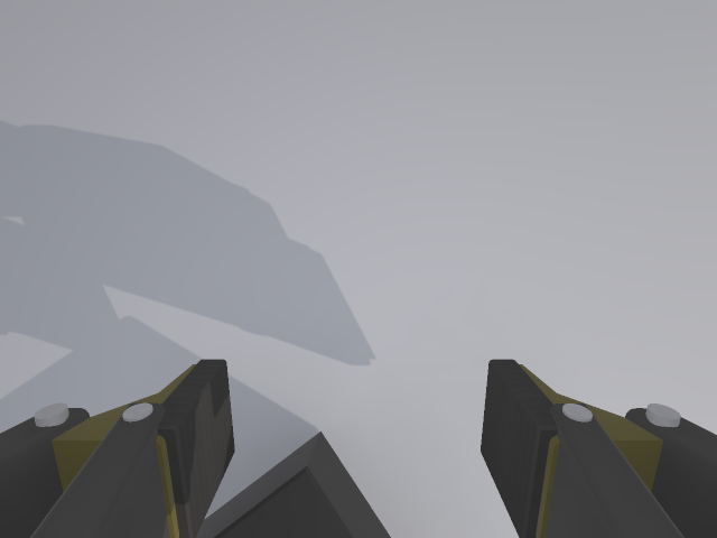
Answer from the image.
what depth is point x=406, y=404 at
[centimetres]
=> 11.2 cm
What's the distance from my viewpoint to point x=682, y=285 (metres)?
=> 0.119 m
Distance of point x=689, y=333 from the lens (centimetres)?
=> 11.6 cm
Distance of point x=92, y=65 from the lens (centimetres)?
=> 13.4 cm
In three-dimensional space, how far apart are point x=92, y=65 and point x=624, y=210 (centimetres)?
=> 19.7 cm
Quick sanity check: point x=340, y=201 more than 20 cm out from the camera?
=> nope
